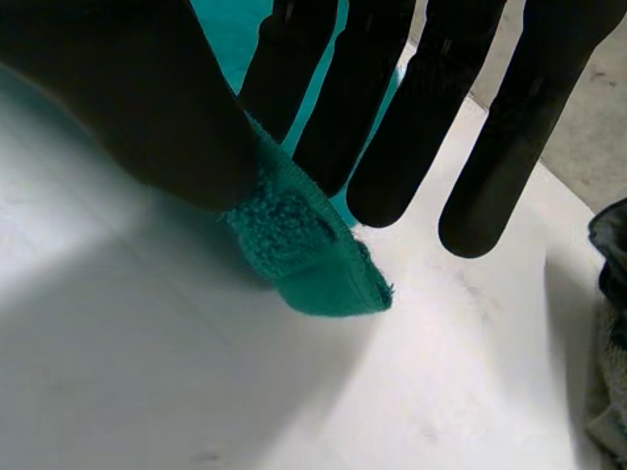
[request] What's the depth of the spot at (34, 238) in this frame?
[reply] 15.9 centimetres
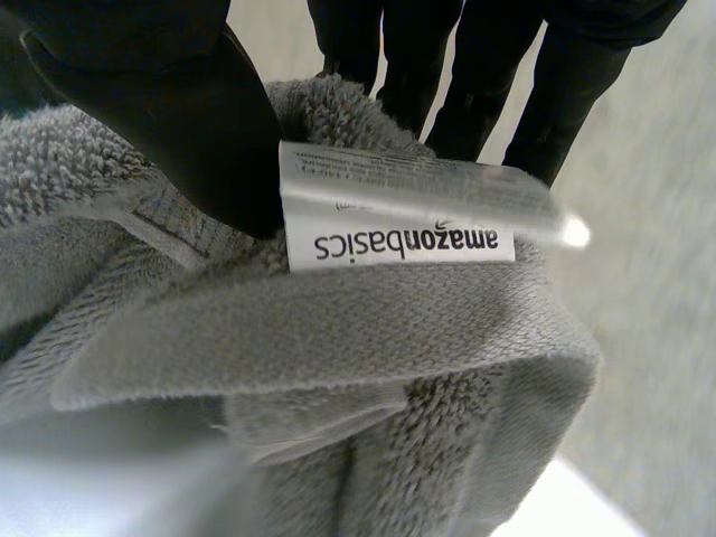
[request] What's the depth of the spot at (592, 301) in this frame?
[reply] 58.4 centimetres
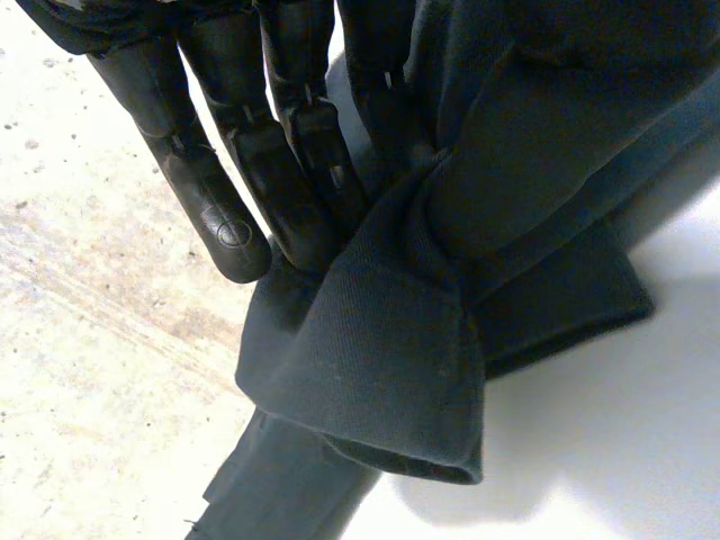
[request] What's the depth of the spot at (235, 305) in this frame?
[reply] 51.7 centimetres
